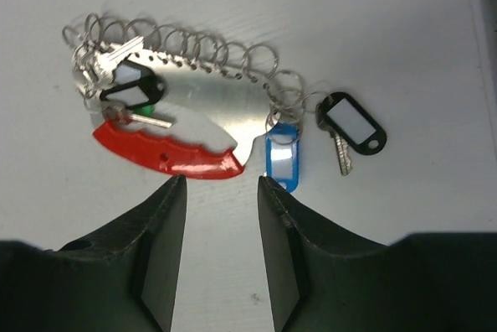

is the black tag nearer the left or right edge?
right
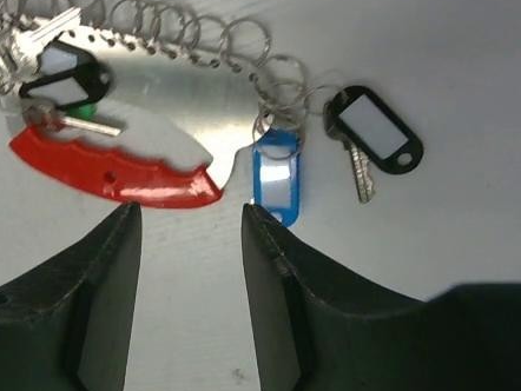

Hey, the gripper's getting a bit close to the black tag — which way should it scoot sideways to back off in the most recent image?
left
